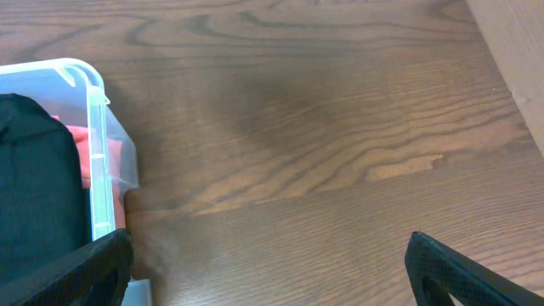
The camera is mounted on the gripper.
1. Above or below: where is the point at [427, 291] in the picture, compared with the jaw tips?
below
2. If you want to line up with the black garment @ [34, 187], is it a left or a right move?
left
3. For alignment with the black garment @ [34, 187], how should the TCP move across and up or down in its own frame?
18.9 cm to the left, 4.5 cm down
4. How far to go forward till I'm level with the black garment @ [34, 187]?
around 11.3 cm
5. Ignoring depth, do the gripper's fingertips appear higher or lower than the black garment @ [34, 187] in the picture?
lower
